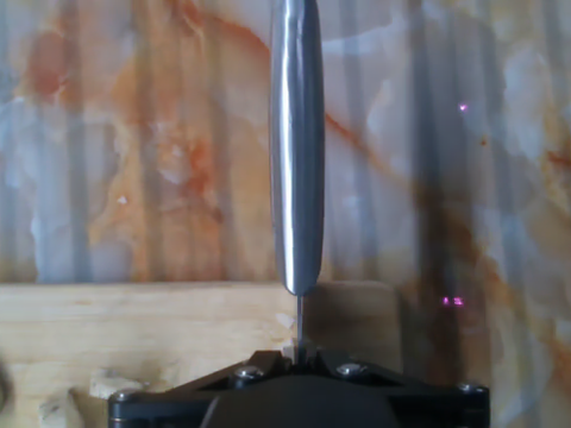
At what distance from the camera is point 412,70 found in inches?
12.24

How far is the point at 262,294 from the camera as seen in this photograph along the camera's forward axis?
0.942ft

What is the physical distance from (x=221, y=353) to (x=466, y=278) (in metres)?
0.142

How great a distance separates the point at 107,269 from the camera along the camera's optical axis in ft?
1.005

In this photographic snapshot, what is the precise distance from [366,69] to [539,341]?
183 millimetres

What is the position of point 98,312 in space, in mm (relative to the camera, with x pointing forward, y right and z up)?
(289, -98, -52)

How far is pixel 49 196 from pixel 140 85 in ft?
0.267

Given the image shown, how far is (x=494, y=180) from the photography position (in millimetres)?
304

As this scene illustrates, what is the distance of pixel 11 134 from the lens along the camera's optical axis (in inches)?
12.33

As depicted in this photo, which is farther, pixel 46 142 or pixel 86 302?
pixel 46 142

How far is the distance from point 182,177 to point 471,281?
17.4 centimetres

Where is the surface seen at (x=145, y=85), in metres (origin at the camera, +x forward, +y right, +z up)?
(0.314, -0.080, 0.074)

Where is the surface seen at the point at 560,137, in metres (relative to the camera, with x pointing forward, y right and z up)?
(0.305, 0.160, 0.044)

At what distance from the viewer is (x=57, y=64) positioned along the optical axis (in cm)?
31.5

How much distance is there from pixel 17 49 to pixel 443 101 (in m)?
0.247

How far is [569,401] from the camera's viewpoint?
0.963ft

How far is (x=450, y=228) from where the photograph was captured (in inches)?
11.91

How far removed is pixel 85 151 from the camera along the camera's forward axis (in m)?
0.311

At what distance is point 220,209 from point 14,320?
12.1cm

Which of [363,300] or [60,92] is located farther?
[60,92]
